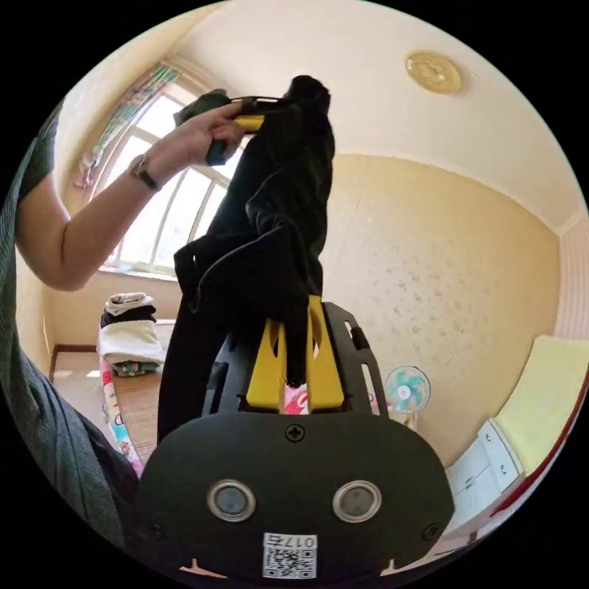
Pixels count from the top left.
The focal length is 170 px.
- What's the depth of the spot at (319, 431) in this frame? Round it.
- 0.04 meters.
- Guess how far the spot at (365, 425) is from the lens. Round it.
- 0.04 meters.
